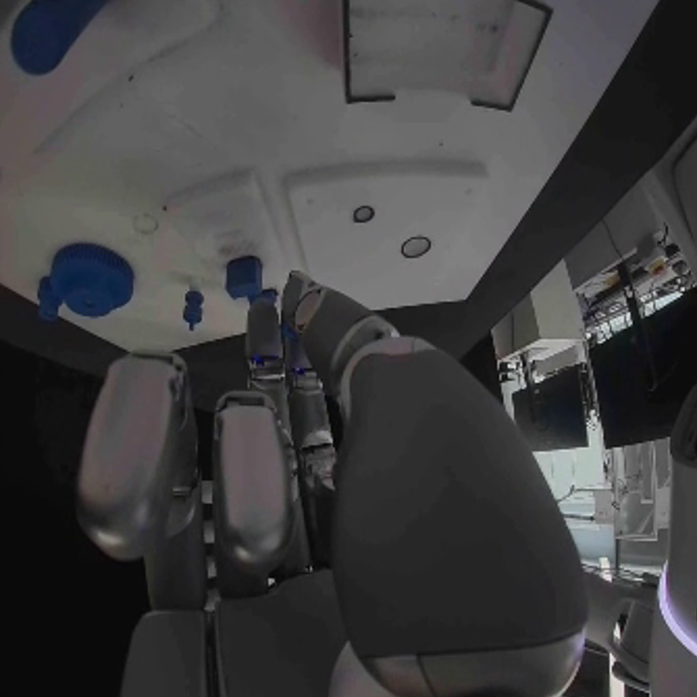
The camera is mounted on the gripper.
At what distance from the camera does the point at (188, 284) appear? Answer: 19.2 centimeters
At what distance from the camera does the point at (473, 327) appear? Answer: 39.7 centimeters
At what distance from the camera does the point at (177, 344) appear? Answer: 26.8 centimeters
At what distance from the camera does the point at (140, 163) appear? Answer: 10.3 centimeters
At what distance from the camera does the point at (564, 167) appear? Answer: 13.8 centimeters
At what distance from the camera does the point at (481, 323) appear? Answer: 38.2 centimeters
